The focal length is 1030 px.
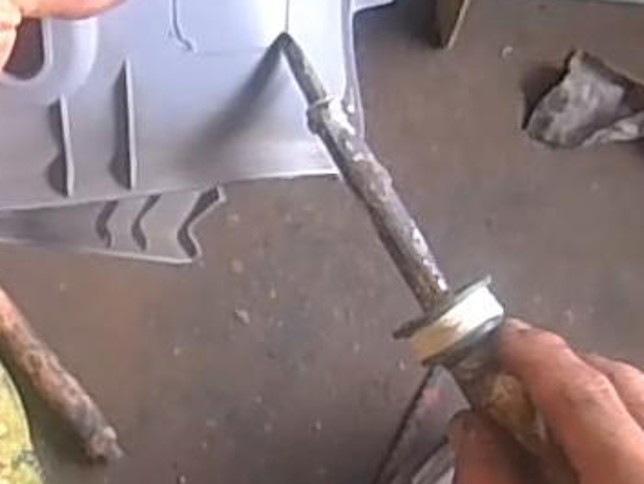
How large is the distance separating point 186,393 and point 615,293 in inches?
13.19

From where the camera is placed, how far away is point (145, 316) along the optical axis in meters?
0.76

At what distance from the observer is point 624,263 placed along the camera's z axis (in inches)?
30.92

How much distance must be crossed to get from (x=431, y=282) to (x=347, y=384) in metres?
0.44

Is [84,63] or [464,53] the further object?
[464,53]

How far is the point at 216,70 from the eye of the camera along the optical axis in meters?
0.33

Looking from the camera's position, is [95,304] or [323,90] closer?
[323,90]

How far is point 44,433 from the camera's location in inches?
28.79

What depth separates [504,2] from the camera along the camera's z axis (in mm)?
814

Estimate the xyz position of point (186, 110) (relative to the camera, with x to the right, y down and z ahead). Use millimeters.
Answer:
(-43, -42, 338)

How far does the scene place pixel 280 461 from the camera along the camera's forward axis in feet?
2.44

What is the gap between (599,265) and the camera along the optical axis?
30.91 inches

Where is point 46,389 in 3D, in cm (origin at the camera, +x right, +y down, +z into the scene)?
(-19.3, 10.4, 72.5)

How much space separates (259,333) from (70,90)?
45.6 centimetres

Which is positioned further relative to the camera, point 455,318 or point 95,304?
point 95,304

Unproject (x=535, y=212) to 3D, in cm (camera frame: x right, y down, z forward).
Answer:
(16.5, -2.2, 78.9)

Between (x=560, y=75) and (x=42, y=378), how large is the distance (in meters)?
0.45

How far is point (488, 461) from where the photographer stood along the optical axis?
305 millimetres

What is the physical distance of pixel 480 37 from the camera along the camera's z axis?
80.7cm

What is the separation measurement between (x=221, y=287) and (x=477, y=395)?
1.491ft

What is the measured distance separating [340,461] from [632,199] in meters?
0.30
